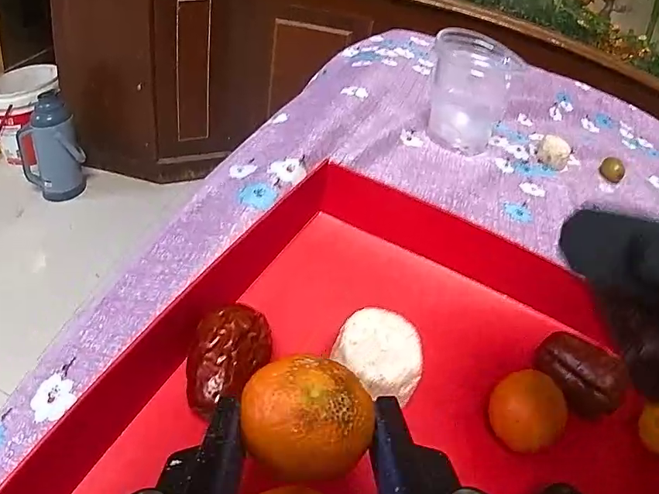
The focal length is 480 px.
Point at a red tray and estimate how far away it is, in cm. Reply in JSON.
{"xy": [232, 276], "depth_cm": 19.2}
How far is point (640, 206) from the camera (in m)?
0.36
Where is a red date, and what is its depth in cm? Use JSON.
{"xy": [226, 355], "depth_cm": 15.6}
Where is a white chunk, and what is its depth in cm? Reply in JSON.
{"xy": [379, 353], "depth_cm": 16.1}
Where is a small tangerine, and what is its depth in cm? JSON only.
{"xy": [526, 411], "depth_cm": 16.3}
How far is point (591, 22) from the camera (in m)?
1.00
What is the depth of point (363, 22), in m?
1.16
